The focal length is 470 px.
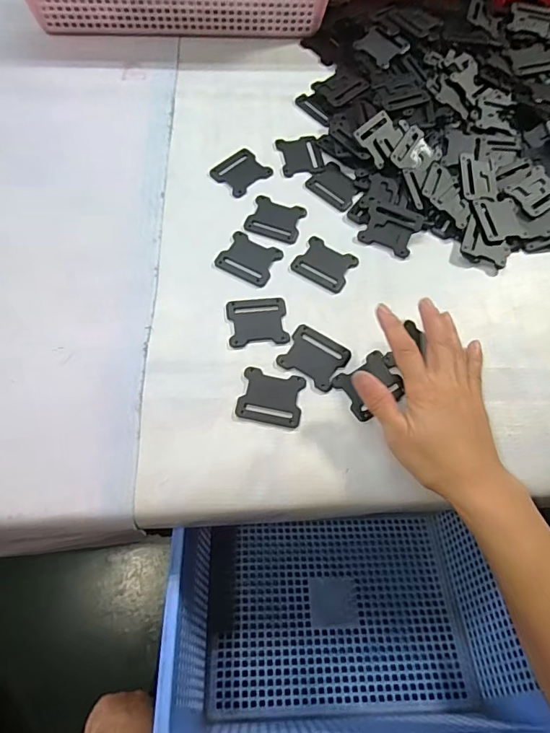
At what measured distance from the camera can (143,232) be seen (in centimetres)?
43.8

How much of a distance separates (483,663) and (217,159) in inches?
22.03

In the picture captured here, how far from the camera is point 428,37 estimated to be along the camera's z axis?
0.53 meters

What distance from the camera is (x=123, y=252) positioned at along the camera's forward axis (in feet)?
1.40

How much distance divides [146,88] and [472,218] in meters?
0.38

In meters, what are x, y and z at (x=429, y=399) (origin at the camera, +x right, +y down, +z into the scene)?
(0.111, 0.024, 0.336)

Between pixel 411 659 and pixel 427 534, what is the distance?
0.13 metres

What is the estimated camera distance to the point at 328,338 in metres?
0.40

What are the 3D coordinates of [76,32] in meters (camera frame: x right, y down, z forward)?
(-0.234, -0.394, 0.551)

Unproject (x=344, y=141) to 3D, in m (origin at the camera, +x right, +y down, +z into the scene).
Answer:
(0.070, -0.225, 0.468)

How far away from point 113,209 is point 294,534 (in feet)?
1.26

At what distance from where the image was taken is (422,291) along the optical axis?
0.42 meters

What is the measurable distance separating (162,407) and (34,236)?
20.8 centimetres

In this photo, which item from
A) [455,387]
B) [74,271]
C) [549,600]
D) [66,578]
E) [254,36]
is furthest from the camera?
[66,578]

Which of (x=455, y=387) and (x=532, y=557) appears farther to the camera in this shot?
(x=455, y=387)

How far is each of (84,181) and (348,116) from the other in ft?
0.91

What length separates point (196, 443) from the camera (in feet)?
1.19

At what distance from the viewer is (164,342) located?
39.5 centimetres

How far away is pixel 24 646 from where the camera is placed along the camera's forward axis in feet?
3.07

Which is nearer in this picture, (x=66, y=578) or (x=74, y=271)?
(x=74, y=271)

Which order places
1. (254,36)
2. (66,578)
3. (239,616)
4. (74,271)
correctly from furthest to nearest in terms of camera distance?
(66,578) > (254,36) > (239,616) > (74,271)

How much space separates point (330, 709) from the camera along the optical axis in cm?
41.7
